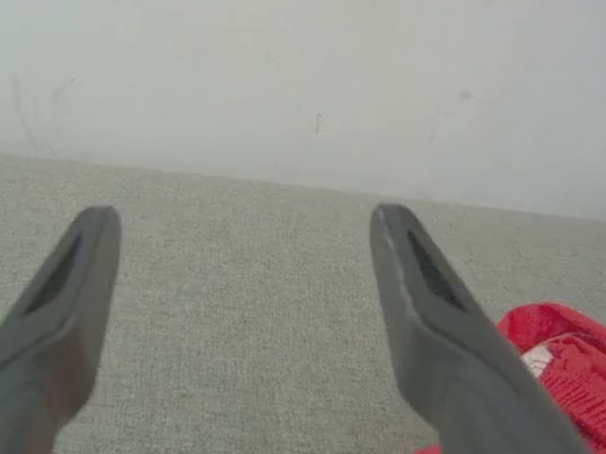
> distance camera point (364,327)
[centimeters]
31.9
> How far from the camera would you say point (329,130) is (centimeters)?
58.1
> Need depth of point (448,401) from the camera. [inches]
3.2
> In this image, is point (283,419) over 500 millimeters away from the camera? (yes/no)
no
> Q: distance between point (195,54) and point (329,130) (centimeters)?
13.7
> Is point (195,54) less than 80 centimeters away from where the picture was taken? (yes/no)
yes
